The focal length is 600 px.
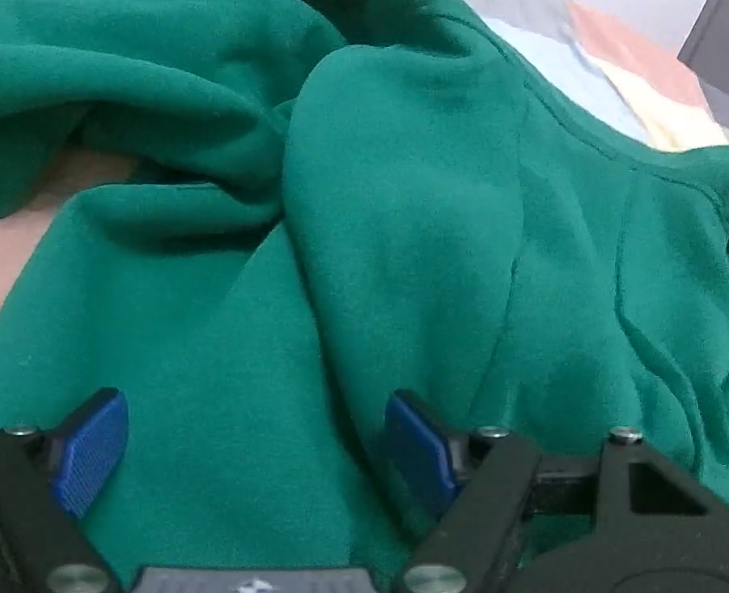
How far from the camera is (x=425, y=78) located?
0.862 feet

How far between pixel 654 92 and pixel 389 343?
0.645m

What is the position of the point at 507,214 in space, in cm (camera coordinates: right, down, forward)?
(5.3, -2.9, 21.7)

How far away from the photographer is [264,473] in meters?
0.157

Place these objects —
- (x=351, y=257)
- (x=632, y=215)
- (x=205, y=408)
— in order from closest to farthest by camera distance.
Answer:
(x=205, y=408), (x=351, y=257), (x=632, y=215)

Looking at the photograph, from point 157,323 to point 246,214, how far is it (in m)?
0.059

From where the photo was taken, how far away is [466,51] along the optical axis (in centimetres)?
27.6

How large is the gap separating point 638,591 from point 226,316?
15.2 cm

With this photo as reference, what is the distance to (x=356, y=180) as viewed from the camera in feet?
0.707

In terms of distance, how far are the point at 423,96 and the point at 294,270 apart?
0.110m

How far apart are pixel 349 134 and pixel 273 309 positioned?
3.21 inches

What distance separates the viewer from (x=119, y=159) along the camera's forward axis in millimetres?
260

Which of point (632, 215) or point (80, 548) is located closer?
point (80, 548)

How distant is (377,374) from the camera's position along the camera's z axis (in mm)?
177

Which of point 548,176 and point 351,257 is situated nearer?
point 351,257

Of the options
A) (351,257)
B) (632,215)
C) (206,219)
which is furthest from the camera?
(632,215)

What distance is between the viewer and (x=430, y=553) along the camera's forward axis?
2.79 inches

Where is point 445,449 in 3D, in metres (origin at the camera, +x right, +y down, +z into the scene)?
(0.016, 0.029, 0.114)

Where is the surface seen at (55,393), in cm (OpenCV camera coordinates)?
(-8.7, 2.9, 15.5)

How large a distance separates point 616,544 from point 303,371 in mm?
124

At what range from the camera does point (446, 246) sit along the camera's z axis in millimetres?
195

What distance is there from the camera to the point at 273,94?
0.926ft

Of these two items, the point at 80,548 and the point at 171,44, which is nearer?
the point at 80,548
